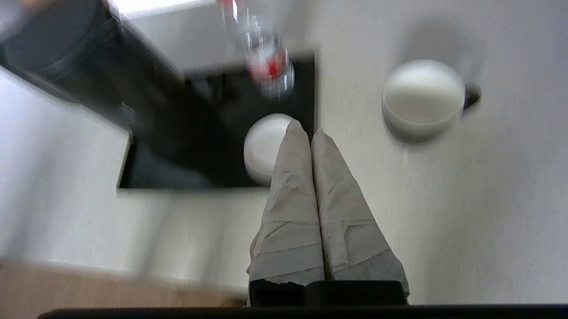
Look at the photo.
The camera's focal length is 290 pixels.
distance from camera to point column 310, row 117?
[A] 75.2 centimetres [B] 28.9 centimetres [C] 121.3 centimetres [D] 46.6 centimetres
[D] 46.6 centimetres
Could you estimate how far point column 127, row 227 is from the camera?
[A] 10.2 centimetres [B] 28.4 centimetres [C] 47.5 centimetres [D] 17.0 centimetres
[C] 47.5 centimetres
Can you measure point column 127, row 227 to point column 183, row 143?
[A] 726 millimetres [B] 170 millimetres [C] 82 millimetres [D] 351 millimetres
[B] 170 millimetres
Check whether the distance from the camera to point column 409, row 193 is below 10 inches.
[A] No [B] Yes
[A] No
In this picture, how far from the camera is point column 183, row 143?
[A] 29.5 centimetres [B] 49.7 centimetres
[B] 49.7 centimetres
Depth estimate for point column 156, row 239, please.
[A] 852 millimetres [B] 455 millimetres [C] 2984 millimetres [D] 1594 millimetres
[B] 455 millimetres
